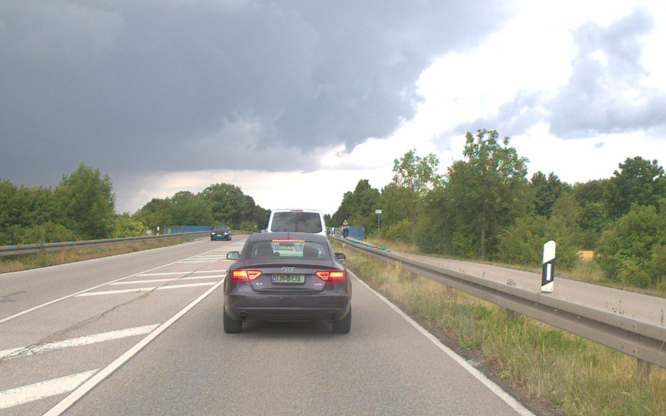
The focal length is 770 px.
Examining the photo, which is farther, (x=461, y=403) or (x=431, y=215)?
(x=431, y=215)

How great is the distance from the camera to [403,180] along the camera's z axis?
50555 millimetres

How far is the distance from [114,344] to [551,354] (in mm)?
5368

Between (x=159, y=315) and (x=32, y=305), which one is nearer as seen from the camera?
(x=159, y=315)

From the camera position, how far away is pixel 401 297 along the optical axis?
51.0 feet

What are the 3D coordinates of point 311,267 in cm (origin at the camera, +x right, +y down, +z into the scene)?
(-28, 76, 1019)

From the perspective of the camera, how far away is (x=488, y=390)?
23.5 ft

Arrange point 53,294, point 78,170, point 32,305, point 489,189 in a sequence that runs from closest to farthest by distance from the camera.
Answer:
1. point 32,305
2. point 53,294
3. point 489,189
4. point 78,170

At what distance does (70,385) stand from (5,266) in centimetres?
1902

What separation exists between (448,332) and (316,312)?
6.75 feet

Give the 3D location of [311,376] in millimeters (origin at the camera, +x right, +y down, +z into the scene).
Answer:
(-218, 1658, 7862)

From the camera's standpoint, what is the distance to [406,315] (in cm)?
1315

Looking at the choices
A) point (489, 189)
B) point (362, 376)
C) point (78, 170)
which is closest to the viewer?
point (362, 376)

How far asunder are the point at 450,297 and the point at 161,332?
5.47m

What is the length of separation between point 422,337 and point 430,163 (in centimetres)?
4074

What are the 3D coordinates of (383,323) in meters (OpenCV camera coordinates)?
(0.80, 1.75, 12.16)

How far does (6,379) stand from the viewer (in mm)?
7518

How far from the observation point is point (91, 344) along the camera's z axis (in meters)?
9.73

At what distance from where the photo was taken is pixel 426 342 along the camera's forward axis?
10.1 metres

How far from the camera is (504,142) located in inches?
1422

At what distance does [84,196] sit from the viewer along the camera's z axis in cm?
4879

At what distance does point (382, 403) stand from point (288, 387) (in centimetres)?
110

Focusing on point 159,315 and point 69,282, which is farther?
point 69,282
